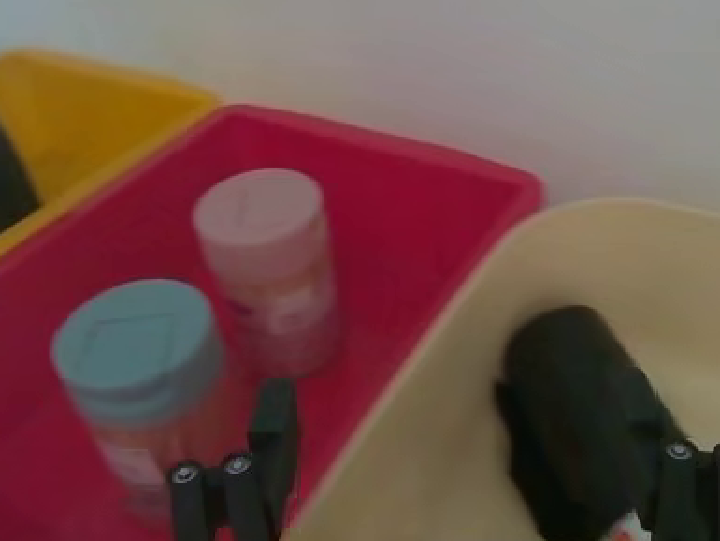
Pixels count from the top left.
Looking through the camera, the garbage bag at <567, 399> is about 0.266 metres away.
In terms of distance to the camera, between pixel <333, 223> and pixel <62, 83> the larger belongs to pixel <62, 83>.
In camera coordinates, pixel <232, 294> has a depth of 0.298 metres.
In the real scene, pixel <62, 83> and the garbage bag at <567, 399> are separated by 0.355 metres, point to point.
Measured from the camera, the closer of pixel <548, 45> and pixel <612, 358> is pixel <612, 358>.
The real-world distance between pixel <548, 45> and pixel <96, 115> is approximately 0.270 metres.
